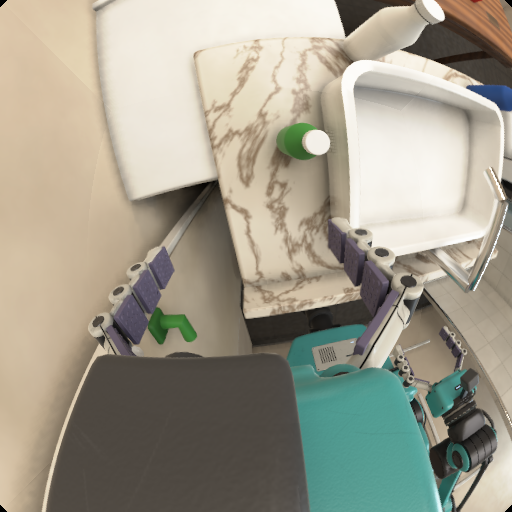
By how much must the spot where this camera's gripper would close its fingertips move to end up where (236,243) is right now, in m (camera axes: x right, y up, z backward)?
(-0.038, 0.022, -0.345)

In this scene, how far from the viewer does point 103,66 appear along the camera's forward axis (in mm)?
264

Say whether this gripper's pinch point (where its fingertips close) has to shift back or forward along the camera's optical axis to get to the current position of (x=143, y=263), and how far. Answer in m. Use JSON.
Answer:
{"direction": "back", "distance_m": 0.022}

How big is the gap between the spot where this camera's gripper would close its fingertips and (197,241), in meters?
0.602

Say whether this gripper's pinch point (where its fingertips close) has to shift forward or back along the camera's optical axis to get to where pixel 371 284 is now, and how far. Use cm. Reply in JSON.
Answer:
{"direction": "back", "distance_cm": 6.0}

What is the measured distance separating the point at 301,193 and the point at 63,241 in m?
0.457

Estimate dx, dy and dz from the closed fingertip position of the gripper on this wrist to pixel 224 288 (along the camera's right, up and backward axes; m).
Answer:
(-0.143, -0.162, -0.860)

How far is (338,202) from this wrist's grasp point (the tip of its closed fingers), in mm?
308

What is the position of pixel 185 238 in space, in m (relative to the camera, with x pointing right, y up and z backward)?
(-0.208, 0.052, -0.609)

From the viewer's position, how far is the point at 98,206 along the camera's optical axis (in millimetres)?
335

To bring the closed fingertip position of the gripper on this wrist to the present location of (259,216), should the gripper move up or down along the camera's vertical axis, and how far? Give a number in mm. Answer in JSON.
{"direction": "up", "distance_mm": 78}

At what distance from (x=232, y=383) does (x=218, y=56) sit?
48.0cm

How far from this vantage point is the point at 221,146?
38.2cm

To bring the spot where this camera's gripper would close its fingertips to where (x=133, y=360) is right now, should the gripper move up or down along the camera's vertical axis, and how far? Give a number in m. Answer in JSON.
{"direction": "down", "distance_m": 0.022}

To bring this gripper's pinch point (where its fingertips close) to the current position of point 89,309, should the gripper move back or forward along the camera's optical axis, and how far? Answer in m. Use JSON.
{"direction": "forward", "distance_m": 0.131}

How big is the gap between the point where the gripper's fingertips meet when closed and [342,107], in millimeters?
282

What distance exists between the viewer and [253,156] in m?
0.395

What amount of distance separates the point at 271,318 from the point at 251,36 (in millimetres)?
1899

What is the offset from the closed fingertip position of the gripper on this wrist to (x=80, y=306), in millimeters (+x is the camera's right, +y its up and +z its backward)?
(-278, -89, -111)

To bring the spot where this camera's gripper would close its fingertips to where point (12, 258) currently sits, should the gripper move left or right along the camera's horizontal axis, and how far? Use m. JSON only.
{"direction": "left", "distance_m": 0.298}
